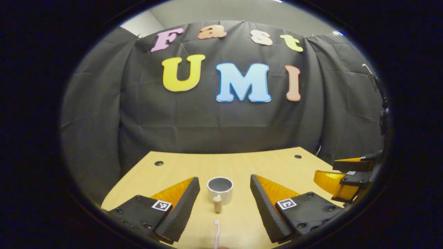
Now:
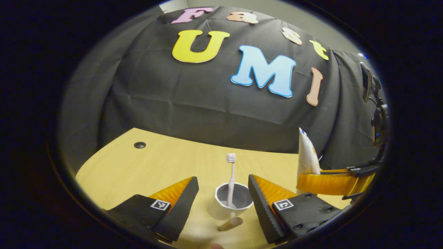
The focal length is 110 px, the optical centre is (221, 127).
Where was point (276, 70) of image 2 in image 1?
[251, 80]
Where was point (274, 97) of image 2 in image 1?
[255, 104]
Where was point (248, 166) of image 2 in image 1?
[244, 166]
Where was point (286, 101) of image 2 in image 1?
[267, 105]
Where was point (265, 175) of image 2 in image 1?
[258, 171]
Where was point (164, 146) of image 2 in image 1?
[178, 161]
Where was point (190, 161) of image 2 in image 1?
[197, 168]
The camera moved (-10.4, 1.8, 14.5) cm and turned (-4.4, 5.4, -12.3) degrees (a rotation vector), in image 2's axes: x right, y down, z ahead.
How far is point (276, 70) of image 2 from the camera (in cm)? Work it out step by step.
In image 1: (251, 80)
Lens distortion: too large to triangulate
Depth ≈ 50.9 cm
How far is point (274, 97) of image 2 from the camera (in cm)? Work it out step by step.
In image 1: (255, 104)
Lens distortion: too large to triangulate
Depth ≈ 57.3 cm
